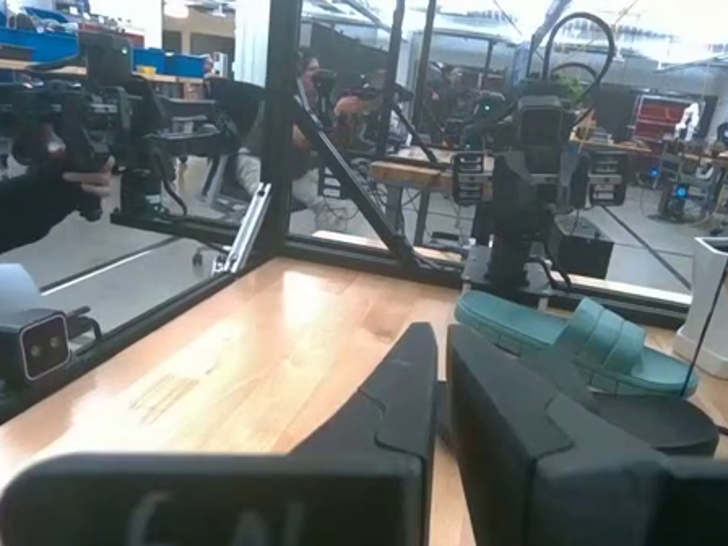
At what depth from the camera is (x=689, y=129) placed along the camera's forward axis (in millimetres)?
4014

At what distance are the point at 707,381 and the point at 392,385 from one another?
0.62m

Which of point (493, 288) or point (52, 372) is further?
point (493, 288)

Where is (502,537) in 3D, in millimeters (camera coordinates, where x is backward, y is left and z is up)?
(-71, -19, -36)

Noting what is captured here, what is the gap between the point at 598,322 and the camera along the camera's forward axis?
538 millimetres

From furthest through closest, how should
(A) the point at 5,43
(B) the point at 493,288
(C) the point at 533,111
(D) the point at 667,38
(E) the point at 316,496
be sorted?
(D) the point at 667,38 → (A) the point at 5,43 → (B) the point at 493,288 → (C) the point at 533,111 → (E) the point at 316,496

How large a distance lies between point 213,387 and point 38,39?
3.82 metres

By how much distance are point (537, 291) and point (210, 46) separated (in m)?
4.35

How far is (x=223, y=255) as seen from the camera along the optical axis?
79.8 cm

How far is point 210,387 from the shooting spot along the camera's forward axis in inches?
18.15

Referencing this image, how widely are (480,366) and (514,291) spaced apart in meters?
0.67

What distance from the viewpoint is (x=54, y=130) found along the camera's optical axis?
68.8 cm

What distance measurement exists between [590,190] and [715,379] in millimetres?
256

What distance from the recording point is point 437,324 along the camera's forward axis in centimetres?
64.6

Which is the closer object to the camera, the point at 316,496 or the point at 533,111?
the point at 316,496

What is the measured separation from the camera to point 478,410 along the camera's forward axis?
8.0 centimetres

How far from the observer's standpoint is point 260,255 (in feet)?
2.64

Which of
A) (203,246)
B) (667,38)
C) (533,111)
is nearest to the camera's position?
(533,111)

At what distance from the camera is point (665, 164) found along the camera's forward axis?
13.544 ft

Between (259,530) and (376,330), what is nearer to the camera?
(259,530)

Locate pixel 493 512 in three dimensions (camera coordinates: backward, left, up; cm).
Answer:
(-7.5, -1.9, -3.5)

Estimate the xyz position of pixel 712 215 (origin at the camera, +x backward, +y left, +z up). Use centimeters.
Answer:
(-410.4, -280.3, 46.3)

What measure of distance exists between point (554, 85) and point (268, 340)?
424 mm
